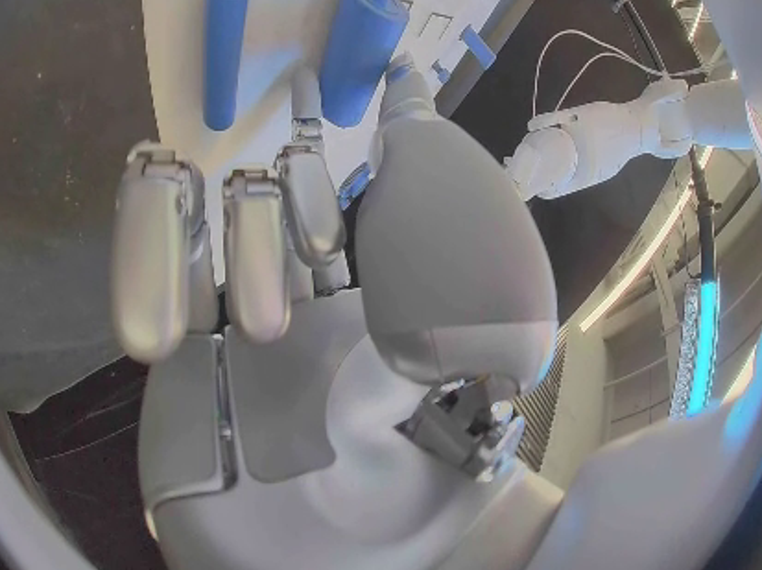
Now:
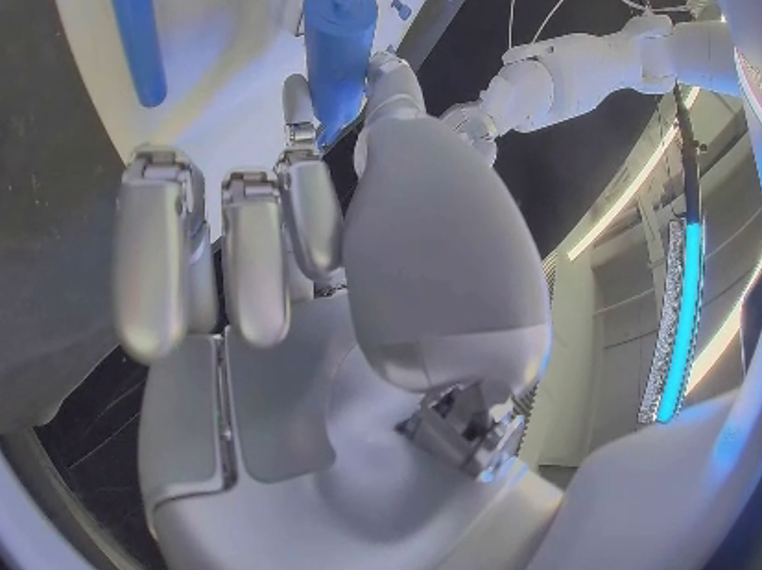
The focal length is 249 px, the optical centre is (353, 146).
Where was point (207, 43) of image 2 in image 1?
[274, 79]
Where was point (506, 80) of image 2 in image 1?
[531, 147]
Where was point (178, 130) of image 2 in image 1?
[227, 159]
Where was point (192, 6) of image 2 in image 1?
[269, 39]
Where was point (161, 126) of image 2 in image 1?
[213, 152]
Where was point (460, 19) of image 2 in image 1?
[484, 85]
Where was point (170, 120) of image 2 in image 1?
[223, 148]
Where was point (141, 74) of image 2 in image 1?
[216, 95]
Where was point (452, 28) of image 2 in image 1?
[476, 94]
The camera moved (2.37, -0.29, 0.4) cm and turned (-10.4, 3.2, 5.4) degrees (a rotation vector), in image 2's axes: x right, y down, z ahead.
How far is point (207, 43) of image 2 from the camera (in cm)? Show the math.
Same point in image 1: (274, 79)
Lens distortion: too large to triangulate
Depth by eye ≈ 11.1 cm
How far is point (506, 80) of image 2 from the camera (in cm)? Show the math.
Same point in image 1: (531, 147)
Lens distortion: too large to triangulate
Depth by eye ≈ 32.8 cm
